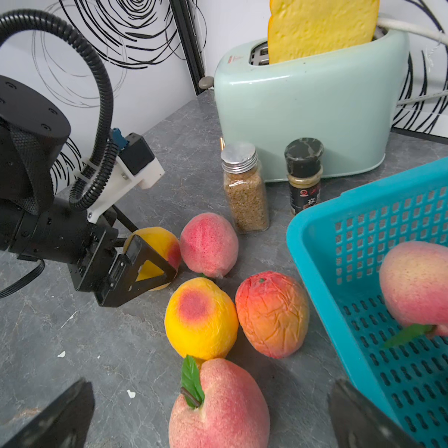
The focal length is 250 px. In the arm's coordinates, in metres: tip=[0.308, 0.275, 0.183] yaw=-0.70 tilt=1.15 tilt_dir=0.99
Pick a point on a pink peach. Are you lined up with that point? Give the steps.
Pink peach: pixel (224, 414)
Where the gripper would land if lowered straight down: (257, 401)
Offset right in the image ≈ -0.022 m
Offset up in the image ≈ -0.008 m
Image right, in the arm's axes = (cos(yaw), sin(yaw)) = (cos(-0.70), sin(-0.70)) = (0.765, -0.644)
Image up, in the arm's axes = (-sin(yaw), cos(yaw)) = (0.644, 0.765)
Move = offset right * image right + offset up * image up = -0.022 * (0.765, -0.644) + (-0.008) * (0.644, 0.765) = (-0.022, 0.008) m
Target = tip + move = (0.308, 0.275) + (-0.022, 0.008) = (0.286, 0.283) m
Distance to move = sqrt((-0.022)^2 + 0.008^2) = 0.023 m
Lined up (within 0.02 m)? 0.023 >= 0.02, so no
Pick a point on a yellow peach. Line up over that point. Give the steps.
Yellow peach: pixel (157, 237)
Where the gripper would land if lowered straight down: (257, 401)
Offset right in the image ≈ -0.111 m
Offset up in the image ≈ 0.167 m
Image right, in the arm's axes = (cos(yaw), sin(yaw)) = (cos(-0.70), sin(-0.70)) = (0.765, -0.644)
Image up, in the arm's axes = (-sin(yaw), cos(yaw)) = (0.644, 0.765)
Move = offset right * image right + offset up * image up = -0.111 * (0.765, -0.644) + 0.167 * (0.644, 0.765) = (0.023, 0.199) m
Target = tip + move = (0.308, 0.275) + (0.023, 0.199) = (0.331, 0.474) m
Distance to move = sqrt(0.023^2 + 0.199^2) = 0.200 m
Lined up to begin with (within 0.02 m)? 0.200 >= 0.02, so no
